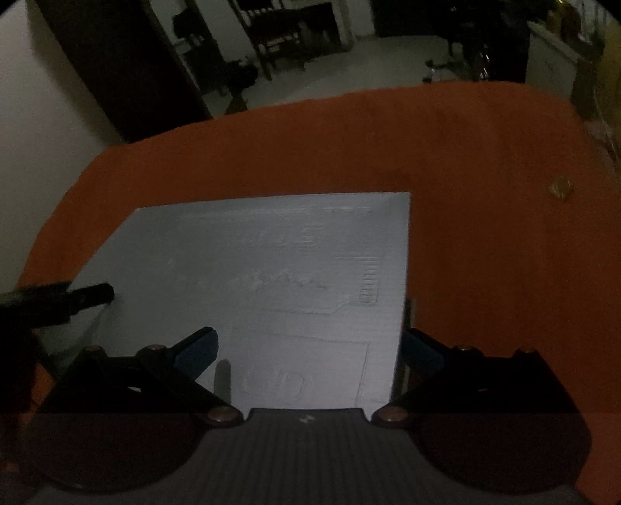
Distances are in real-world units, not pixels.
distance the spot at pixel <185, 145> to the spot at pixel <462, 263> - 861mm
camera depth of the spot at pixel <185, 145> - 817mm
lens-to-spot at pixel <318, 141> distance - 636mm
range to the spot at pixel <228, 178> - 646mm
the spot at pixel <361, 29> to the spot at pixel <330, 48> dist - 500mm
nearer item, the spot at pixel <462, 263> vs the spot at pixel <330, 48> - the spot at pixel <462, 263>
